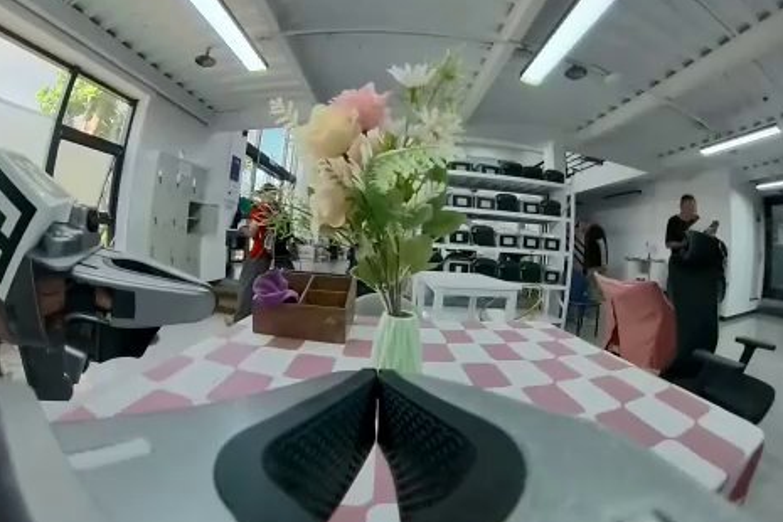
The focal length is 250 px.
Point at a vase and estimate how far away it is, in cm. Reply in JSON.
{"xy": [398, 342], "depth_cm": 23.8}
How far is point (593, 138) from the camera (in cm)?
290.9
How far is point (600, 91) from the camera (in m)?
2.107
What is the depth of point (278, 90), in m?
2.876
